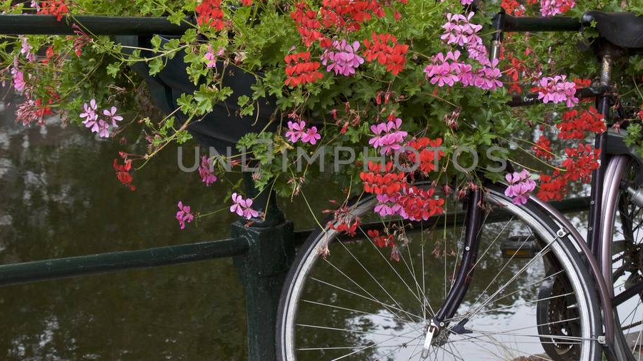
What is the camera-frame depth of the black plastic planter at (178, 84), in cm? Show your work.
Edges: (117, 38), (267, 123)
Real size across the view ≈ 36.2 cm
Apparent size = √((267 - 117)² + (123 - 38)²) = 172 px
Focal length ≈ 1240 px
Distance from the camera = focal length · real size / apparent size = 1240 · 36.2 / 172 = 261.0 cm
